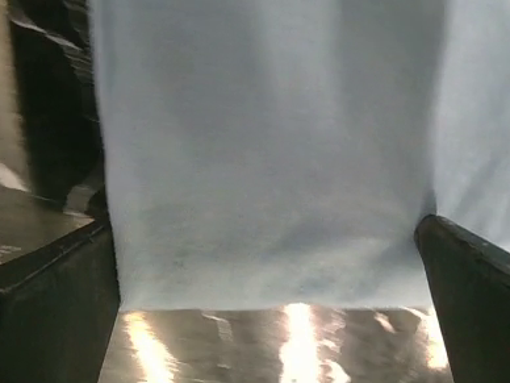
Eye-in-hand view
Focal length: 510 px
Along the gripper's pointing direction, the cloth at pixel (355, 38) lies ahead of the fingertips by 1.0 in.
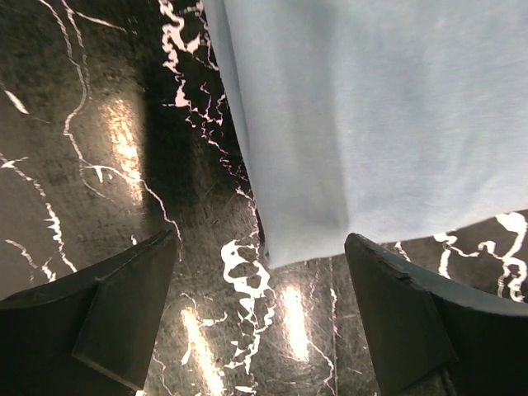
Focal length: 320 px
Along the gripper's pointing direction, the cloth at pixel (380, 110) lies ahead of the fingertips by 1.2 in.
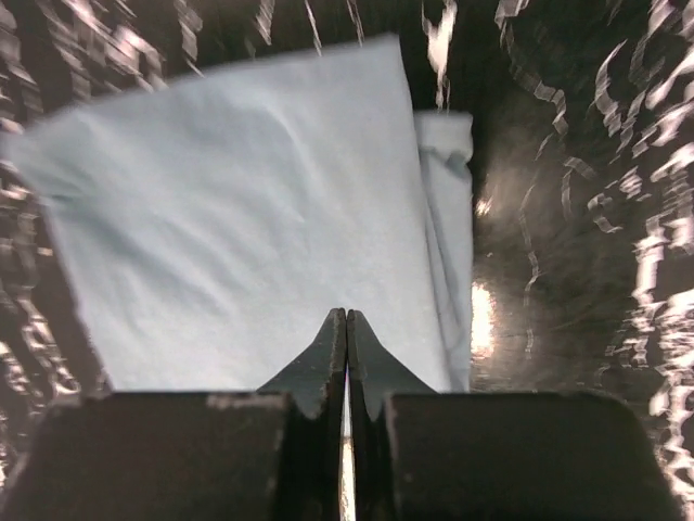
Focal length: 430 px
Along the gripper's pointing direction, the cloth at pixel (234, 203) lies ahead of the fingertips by 4.1 in.
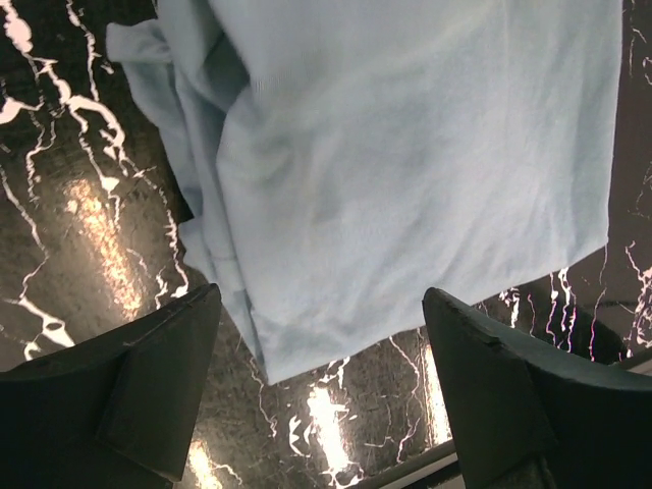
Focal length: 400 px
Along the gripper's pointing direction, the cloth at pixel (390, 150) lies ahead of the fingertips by 3.6 in.
